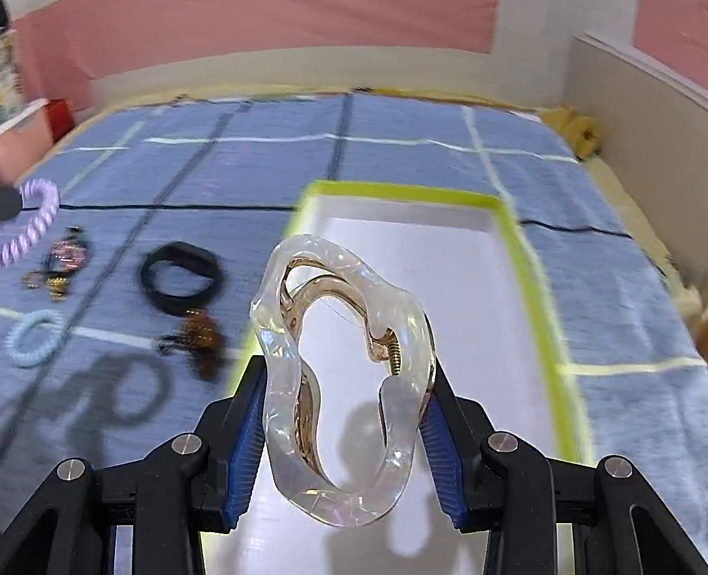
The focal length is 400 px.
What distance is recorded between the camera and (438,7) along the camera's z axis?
3.624 ft

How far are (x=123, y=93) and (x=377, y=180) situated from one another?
1.65 meters

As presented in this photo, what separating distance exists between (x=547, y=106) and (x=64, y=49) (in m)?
2.12

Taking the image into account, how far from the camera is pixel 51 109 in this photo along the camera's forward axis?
1.19 m

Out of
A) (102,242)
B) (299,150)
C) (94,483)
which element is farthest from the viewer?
(299,150)

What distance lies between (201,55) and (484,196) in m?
1.47

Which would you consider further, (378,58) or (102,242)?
(378,58)

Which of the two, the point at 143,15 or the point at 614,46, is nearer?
the point at 614,46

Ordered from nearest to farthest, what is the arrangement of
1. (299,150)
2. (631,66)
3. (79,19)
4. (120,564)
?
(120,564) → (299,150) → (631,66) → (79,19)

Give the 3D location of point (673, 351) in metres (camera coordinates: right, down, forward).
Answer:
(0.232, 0.050, 0.218)

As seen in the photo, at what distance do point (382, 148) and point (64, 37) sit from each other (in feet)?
6.04

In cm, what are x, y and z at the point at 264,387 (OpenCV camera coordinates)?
(-2.3, 2.7, 10.2)

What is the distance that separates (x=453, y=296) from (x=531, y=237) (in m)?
0.11

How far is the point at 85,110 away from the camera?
1457 millimetres

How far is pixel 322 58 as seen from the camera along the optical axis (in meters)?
1.28

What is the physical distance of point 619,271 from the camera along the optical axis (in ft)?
0.91

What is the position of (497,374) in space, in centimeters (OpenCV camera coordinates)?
(8.2, 5.0, 21.5)

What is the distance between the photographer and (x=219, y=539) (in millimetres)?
145

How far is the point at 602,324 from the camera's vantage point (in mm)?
240

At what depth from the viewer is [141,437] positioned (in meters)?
0.18

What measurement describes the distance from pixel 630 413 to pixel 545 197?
9.50 inches

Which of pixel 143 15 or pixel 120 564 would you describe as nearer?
pixel 120 564

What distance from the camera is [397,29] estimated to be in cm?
118.1
